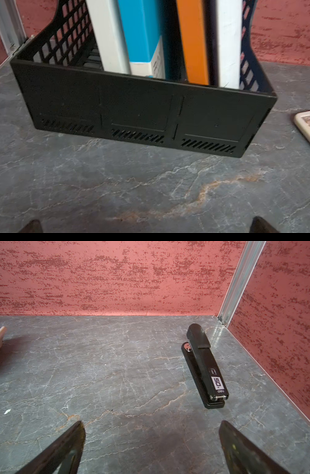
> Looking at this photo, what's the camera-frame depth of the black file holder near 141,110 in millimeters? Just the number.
215
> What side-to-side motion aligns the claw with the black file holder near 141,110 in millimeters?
left: 5
